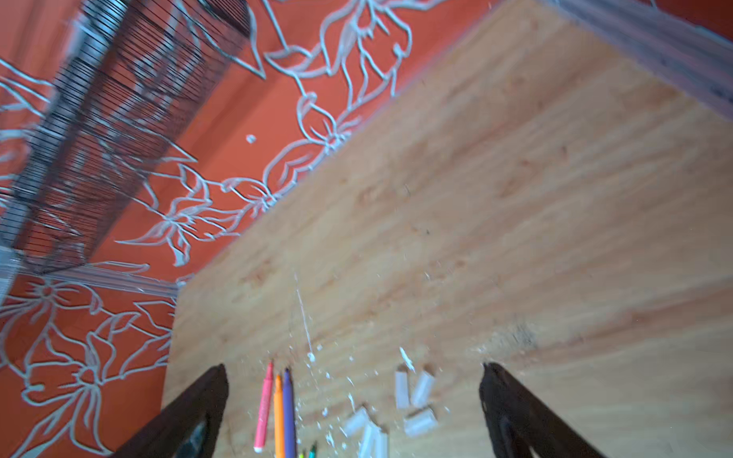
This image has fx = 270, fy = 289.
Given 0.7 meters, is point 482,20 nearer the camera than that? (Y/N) Y
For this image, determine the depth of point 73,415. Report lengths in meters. 0.591
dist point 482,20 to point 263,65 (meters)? 0.392
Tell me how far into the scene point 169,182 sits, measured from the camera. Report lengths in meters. 0.593
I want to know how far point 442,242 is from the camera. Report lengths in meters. 0.378
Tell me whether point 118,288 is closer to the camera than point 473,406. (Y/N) N
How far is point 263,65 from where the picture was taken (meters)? 0.470
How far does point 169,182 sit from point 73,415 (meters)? 0.549
